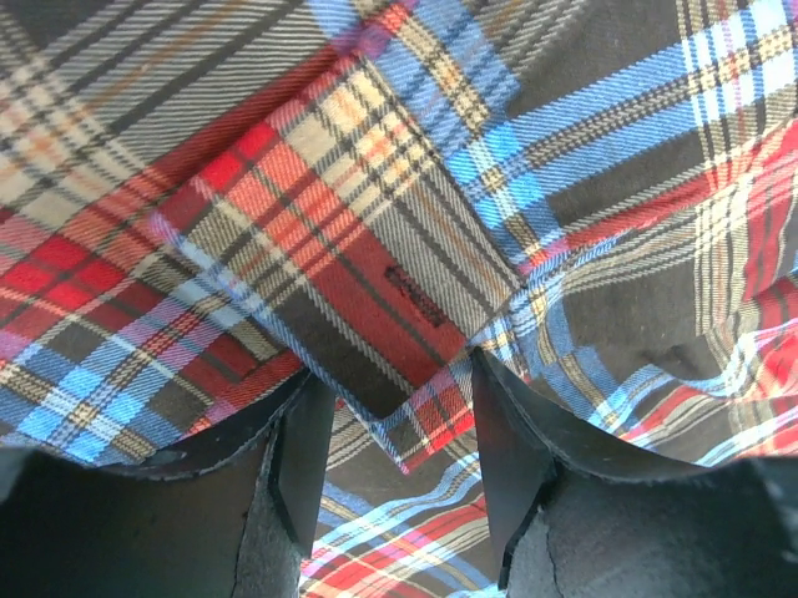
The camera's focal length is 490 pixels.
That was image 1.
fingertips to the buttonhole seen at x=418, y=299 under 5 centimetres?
Yes
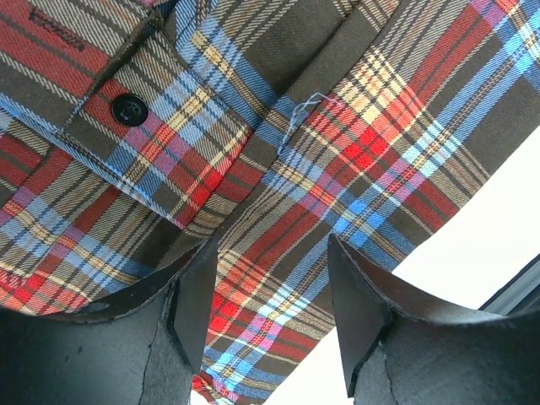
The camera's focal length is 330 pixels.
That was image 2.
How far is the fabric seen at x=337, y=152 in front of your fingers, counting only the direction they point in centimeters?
Approximately 3.9 centimetres
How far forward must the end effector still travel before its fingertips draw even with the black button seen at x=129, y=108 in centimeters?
Approximately 2.5 centimetres
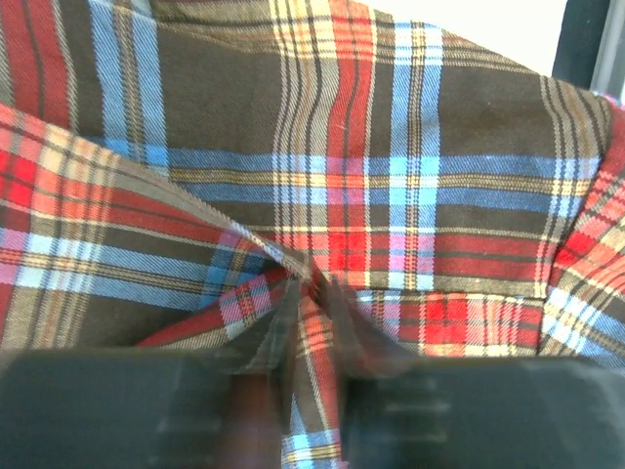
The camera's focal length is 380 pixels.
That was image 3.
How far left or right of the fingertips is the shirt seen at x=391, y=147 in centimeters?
3.2 centimetres right
